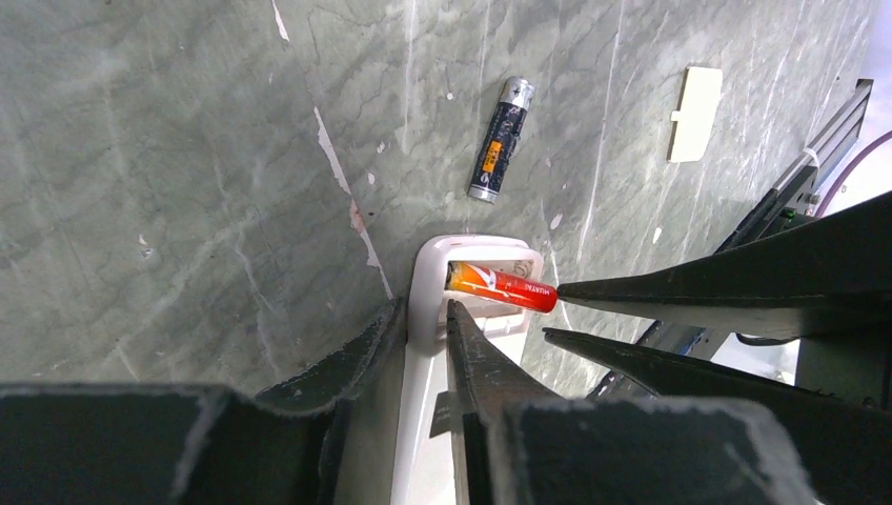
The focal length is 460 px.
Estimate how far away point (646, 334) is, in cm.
31.4
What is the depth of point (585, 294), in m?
0.153
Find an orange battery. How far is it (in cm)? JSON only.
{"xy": [472, 279], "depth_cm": 15.2}
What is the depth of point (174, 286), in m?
0.105
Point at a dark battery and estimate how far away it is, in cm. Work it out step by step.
Location: (503, 134)
Endpoints: (479, 198), (523, 79)
Size in the image = √((523 - 479)² + (198 - 79)²) = 127 px
Actual size ≈ 4.1 cm
Distance from the camera = focal length · actual size / size in the image = 460 · 4.1 / 127 = 14.9 cm
